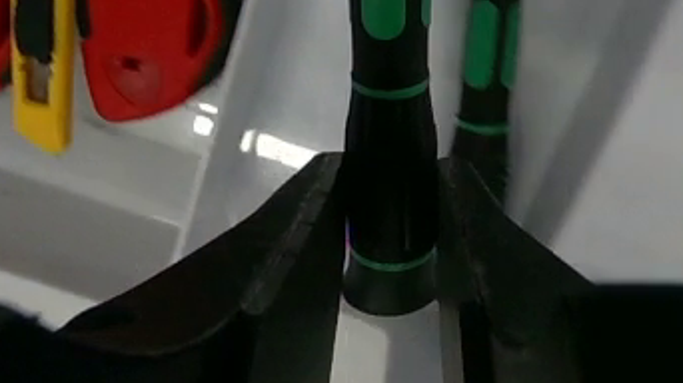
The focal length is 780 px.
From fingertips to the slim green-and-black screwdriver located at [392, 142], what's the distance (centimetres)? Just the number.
2.2
